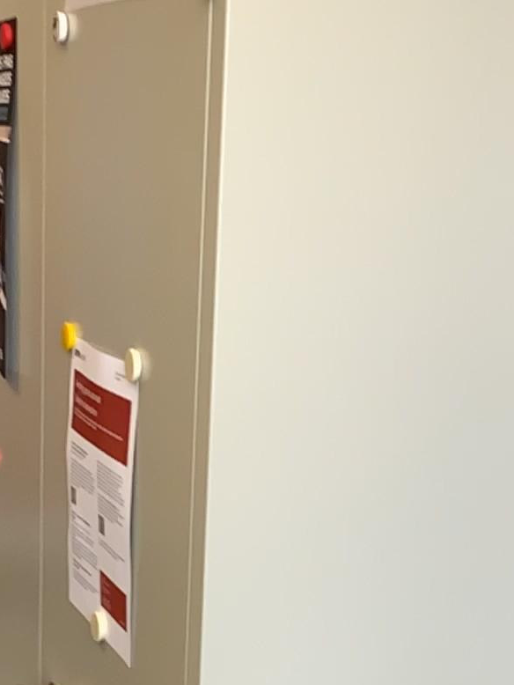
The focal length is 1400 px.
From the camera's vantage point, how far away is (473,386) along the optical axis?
123cm

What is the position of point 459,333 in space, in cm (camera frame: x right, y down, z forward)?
(17, -1, 122)

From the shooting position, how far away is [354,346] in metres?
1.17

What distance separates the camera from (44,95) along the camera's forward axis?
1.56 meters

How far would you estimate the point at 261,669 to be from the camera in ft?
3.90

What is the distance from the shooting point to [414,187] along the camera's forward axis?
117cm

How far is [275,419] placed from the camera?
45.4 inches

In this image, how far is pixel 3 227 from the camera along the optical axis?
1.75 m

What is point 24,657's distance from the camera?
67.0 inches

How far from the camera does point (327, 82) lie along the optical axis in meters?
1.13
